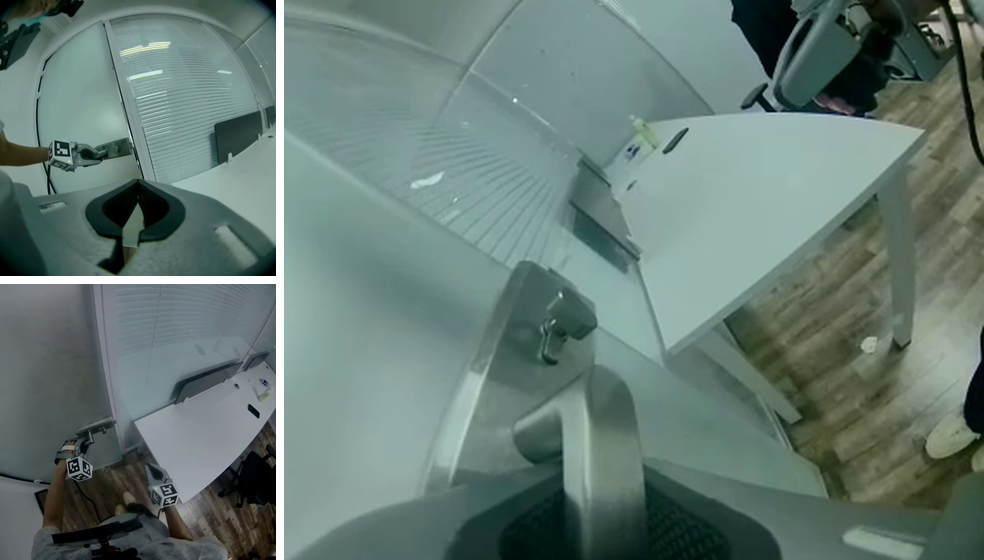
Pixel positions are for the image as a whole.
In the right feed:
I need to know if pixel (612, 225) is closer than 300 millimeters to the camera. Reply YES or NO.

NO

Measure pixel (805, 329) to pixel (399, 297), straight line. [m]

~1.177 meters

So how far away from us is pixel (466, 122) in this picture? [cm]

61.1 centimeters, roughly.

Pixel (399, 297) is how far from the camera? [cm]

That's 15.8 centimeters.

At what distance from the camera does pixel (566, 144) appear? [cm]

Maybe 184.9 centimeters.

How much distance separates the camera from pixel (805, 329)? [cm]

Looks like 93.6 centimeters.

